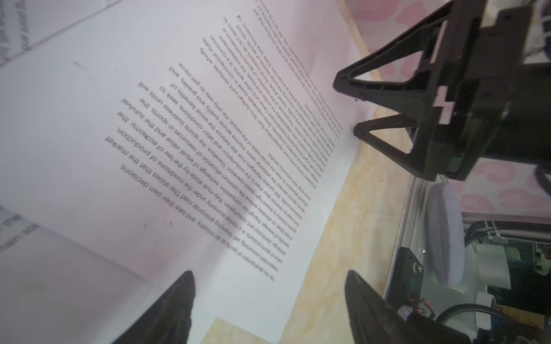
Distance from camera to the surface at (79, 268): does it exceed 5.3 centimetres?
Yes
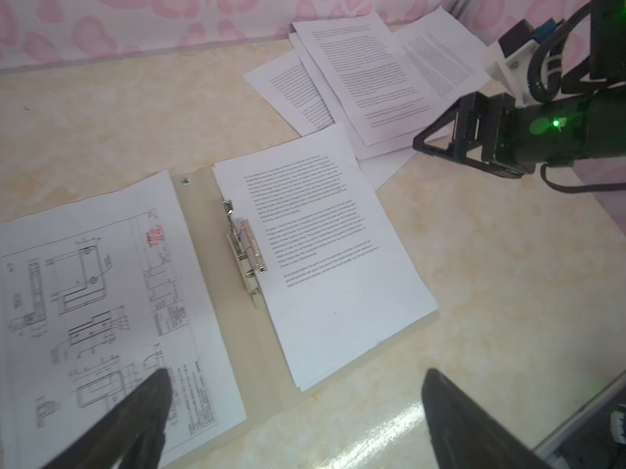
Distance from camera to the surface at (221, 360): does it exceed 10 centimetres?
Yes
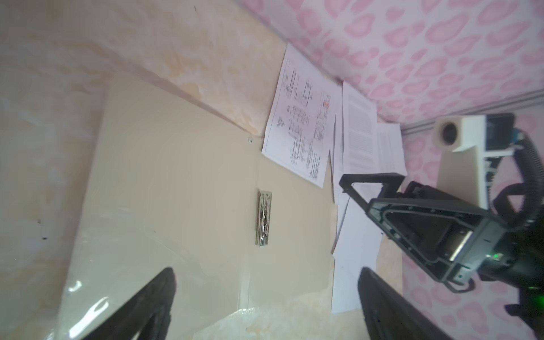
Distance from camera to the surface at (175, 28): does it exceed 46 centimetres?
No
